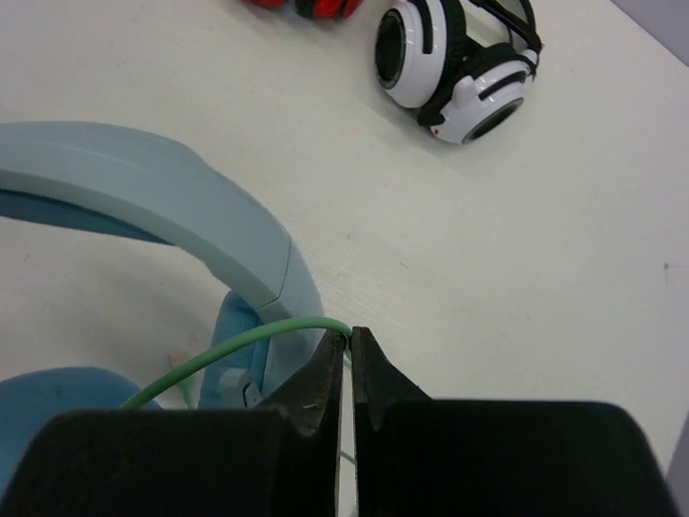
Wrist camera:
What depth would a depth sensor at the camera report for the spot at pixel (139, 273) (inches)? 14.1 in.
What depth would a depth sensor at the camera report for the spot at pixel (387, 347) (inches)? 16.1 in.
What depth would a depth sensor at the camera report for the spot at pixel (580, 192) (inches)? 18.9 in.
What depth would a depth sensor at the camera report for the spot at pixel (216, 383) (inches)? 6.4 in.
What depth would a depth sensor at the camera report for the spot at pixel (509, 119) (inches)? 18.2 in.
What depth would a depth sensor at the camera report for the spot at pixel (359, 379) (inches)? 3.7 in.
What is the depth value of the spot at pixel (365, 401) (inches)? 3.1 in.
